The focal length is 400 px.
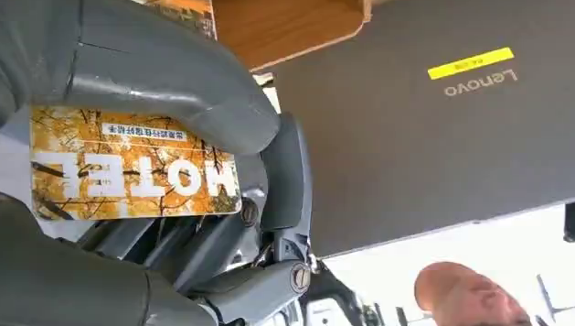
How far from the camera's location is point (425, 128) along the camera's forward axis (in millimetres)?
350

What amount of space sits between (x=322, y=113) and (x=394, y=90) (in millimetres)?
69

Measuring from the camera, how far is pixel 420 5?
411mm

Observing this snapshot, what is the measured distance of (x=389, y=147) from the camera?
13.75 inches

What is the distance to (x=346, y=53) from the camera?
1.327 feet

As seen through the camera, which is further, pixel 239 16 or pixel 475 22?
pixel 475 22

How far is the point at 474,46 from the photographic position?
1.232 feet

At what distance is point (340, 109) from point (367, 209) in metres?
0.102

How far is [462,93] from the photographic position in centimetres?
35.7

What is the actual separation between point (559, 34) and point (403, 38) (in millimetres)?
131

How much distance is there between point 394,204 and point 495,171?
8.3 centimetres

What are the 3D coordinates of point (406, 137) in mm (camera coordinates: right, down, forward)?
(103, -21, 350)

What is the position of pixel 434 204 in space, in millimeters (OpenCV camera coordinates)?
(117, 34, 319)

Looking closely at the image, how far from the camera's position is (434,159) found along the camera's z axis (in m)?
0.336

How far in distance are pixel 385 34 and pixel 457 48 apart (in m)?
0.070

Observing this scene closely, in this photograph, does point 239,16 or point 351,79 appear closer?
point 239,16

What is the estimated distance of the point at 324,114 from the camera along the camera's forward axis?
37.9cm

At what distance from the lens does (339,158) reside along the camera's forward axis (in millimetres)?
355

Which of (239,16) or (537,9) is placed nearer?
(239,16)

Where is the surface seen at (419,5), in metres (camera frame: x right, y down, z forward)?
(0.132, -0.157, 0.411)

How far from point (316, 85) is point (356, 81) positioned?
0.124 ft
